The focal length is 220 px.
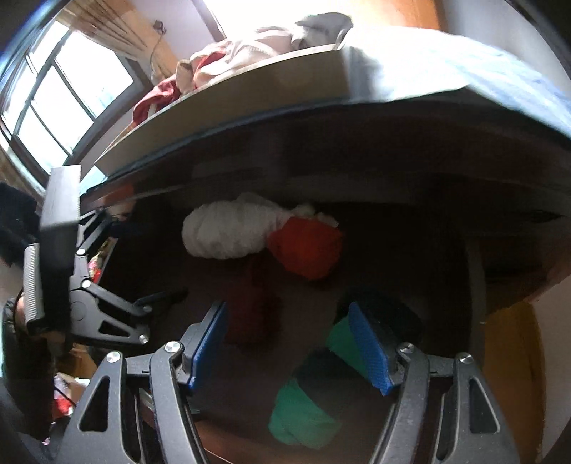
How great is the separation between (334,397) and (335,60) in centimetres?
20.0

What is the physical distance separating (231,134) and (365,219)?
0.168 meters

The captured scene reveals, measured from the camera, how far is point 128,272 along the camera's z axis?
0.269 meters

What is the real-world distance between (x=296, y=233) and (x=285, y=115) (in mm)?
112

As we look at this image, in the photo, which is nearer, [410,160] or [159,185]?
[410,160]

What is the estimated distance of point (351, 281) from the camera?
0.203 metres

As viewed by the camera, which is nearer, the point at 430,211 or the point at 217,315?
the point at 217,315

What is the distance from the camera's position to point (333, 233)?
192 mm

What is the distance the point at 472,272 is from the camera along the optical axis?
4.04 inches

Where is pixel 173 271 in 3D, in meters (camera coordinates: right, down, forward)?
(-0.163, 0.036, 0.283)

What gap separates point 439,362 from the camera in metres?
0.066

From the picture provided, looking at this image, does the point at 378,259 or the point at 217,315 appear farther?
the point at 378,259

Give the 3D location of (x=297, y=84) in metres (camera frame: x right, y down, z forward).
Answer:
(0.005, -0.087, 0.094)

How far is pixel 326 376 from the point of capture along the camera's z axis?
134 millimetres

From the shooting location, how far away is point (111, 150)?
0.529ft

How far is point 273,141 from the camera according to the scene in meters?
0.124

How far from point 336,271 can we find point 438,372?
0.154m

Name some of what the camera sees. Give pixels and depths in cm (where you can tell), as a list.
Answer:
- open dark wooden drawer (478,286)
- green-and-black rolled underwear (303,418): 11.6 cm
